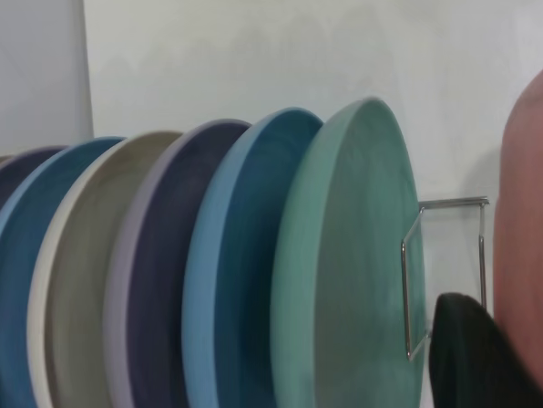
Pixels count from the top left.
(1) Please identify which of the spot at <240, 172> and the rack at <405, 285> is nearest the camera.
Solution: Going with the spot at <240, 172>.
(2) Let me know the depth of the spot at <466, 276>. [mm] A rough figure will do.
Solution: The camera is 364mm from the spot at <466, 276>.
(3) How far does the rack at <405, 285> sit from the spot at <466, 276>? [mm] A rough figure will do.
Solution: It's about 60mm.
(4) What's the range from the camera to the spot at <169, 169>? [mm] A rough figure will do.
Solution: About 235mm from the camera.
